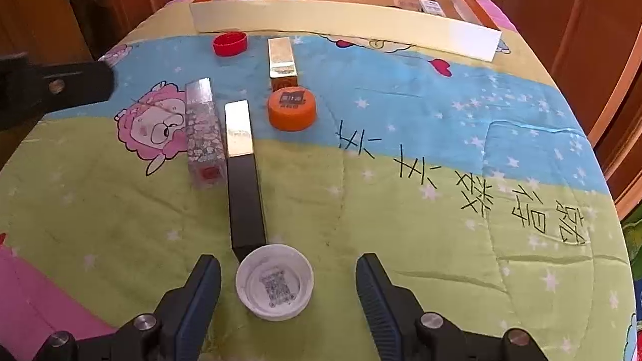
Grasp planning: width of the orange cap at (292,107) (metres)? The orange cap at (292,107) measures 0.028 metres across.
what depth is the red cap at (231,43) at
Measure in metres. The distance from the camera to the red cap at (231,43) comes out to 0.254 metres.
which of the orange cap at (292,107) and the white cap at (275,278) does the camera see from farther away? For the orange cap at (292,107) versus the white cap at (275,278), the deeper object is the orange cap.
